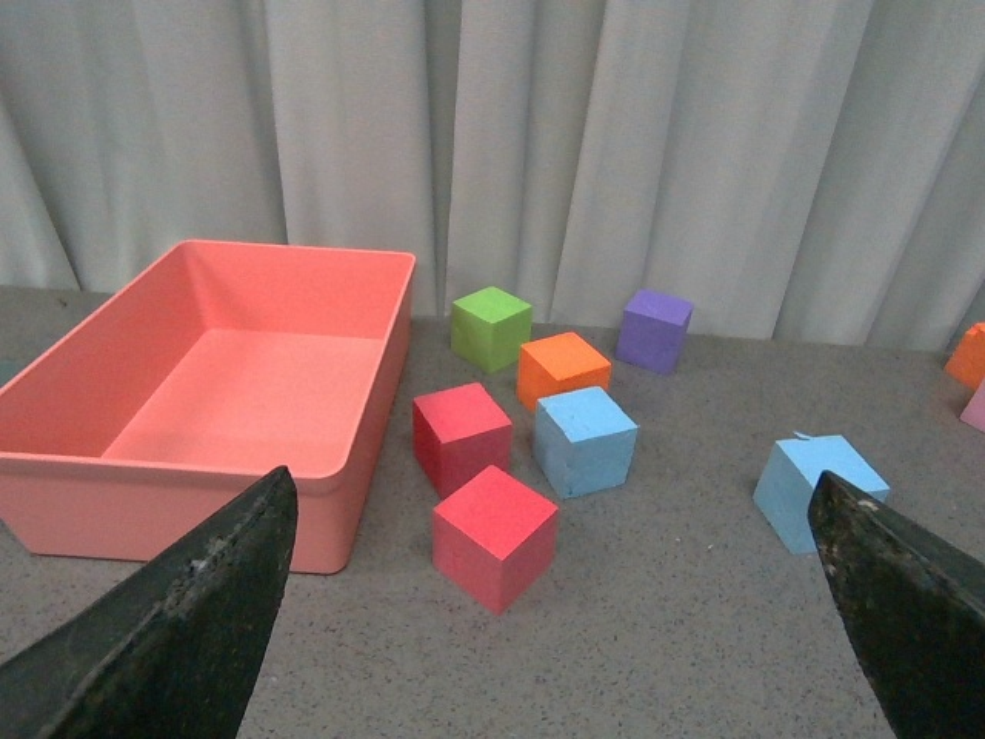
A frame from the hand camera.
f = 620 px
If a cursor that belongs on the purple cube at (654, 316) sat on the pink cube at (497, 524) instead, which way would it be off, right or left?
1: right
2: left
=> 2: left
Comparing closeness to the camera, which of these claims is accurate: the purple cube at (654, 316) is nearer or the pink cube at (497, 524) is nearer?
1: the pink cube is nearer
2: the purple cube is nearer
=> 1: the pink cube is nearer
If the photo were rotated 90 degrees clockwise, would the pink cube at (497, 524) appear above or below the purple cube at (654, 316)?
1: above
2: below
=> 1: above
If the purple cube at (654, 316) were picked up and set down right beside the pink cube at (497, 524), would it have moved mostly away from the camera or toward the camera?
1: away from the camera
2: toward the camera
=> 2: toward the camera
